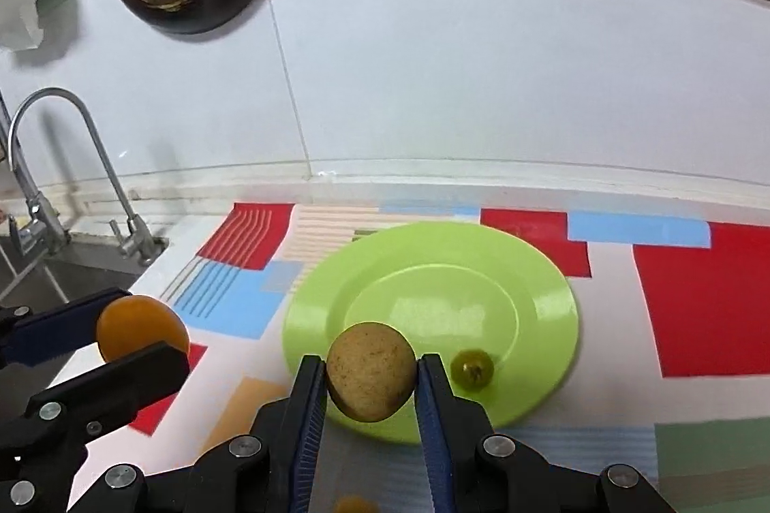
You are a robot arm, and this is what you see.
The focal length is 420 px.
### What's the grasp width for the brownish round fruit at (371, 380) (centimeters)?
2.4

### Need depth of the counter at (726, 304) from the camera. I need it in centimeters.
26.2

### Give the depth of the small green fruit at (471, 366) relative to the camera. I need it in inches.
9.7

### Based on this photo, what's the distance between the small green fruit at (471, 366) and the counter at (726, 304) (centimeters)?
24.4

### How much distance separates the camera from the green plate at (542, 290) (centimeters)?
30.3

